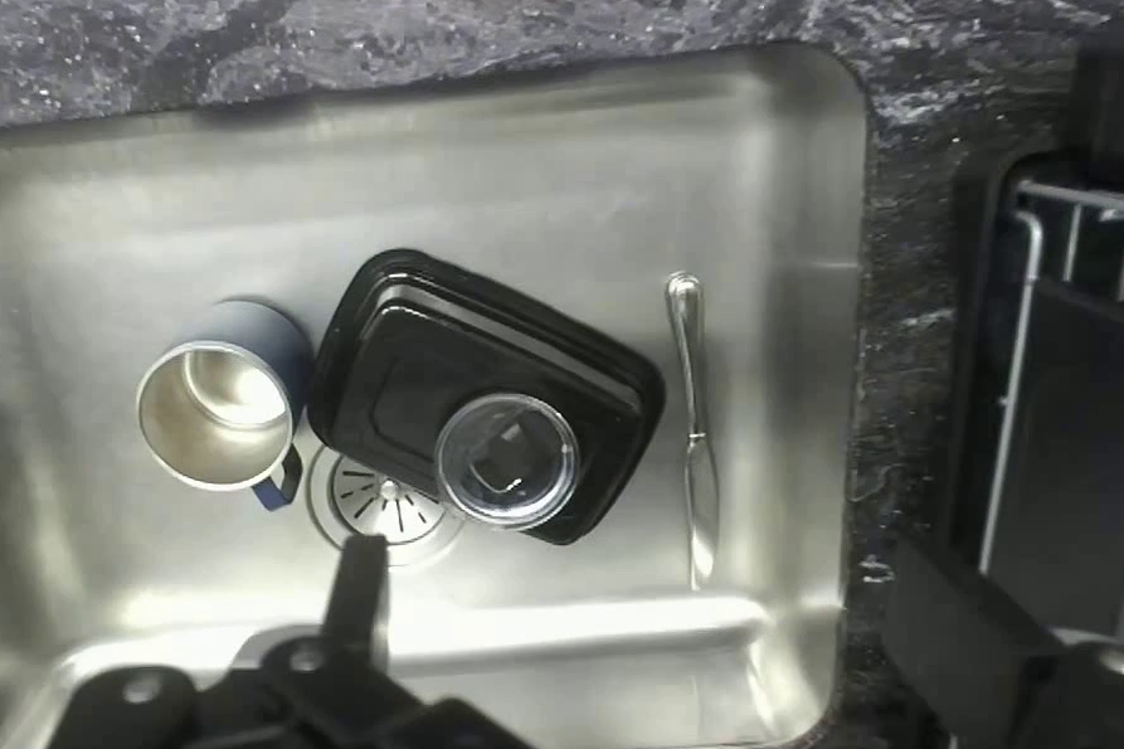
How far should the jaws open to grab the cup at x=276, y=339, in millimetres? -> Something like 96 millimetres.
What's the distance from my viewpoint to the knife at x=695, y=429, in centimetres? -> Close to 62 centimetres.
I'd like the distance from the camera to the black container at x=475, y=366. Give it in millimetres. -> It's about 555 millimetres away.
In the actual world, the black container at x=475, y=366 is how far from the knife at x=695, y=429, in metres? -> The distance is about 0.16 metres.
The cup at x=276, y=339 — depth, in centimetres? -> The cup at x=276, y=339 sits about 54 centimetres away.
